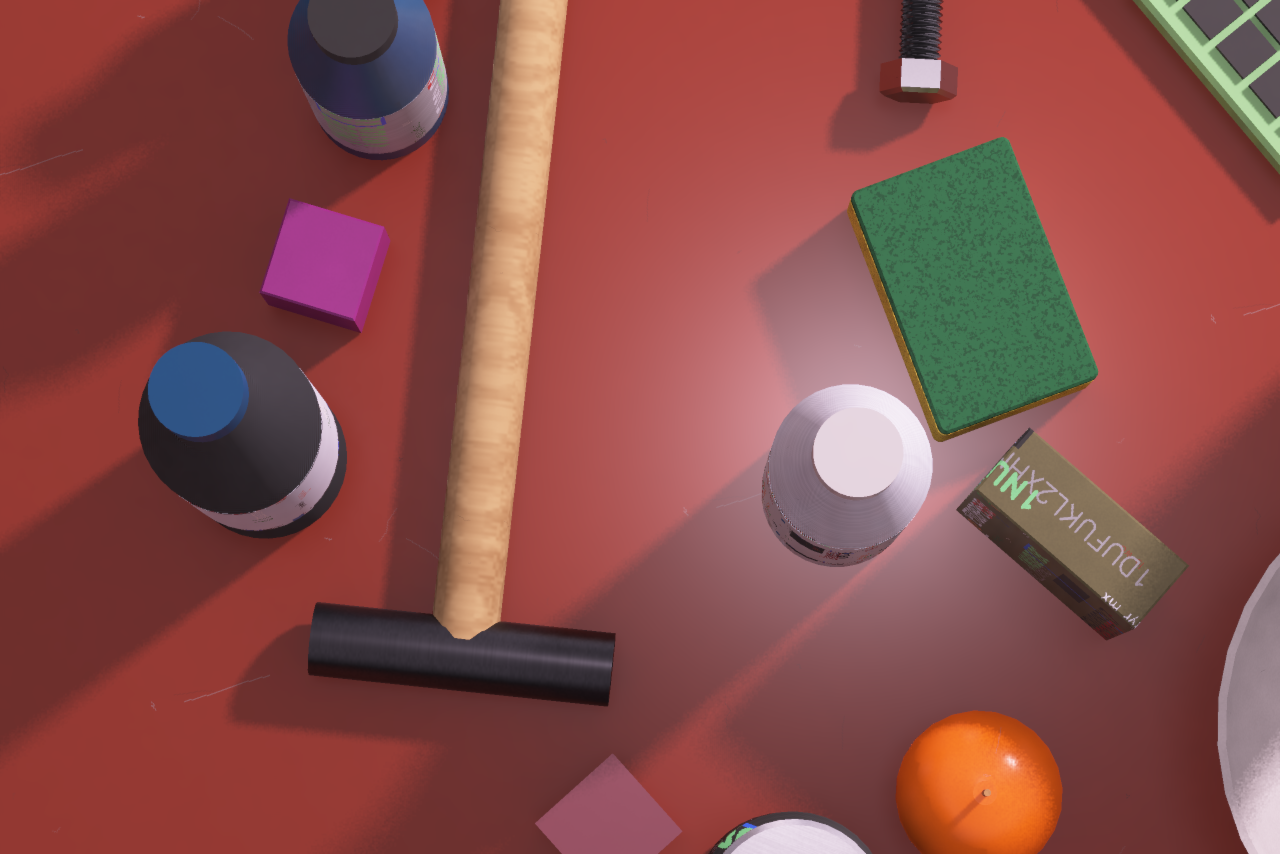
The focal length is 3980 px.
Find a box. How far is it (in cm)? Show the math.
Pixel: (1072, 537)
Edges: (992, 468), (1152, 607)
Size in the image = √((1152 − 992)² + (607 − 468)²) = 212 px
Physical size ≈ 7.4 cm
Depth = focal length × physical size ÷ size in the image = 3980 × 7.4 ÷ 212 = 138.9 cm
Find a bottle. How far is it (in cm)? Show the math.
Pixel: (845, 475)
Edges: (782, 423), (905, 526)
Size in the image = √((905 − 782)² + (526 − 423)²) = 160 px
Physical size ≈ 5.5 cm
Depth = focal length × physical size ÷ size in the image = 3980 × 5.5 ÷ 160 = 136.8 cm
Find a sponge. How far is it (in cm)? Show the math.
Pixel: (971, 289)
Edges: (924, 165), (1019, 412)
Size in the image = √((1019 − 924)² + (412 − 165)²) = 265 px
Physical size ≈ 9.7 cm
Depth = focal length × physical size ÷ size in the image = 3980 × 9.7 ÷ 265 = 145.7 cm
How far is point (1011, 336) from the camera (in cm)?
144.5
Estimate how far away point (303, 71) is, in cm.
138.4
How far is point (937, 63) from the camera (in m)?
1.466
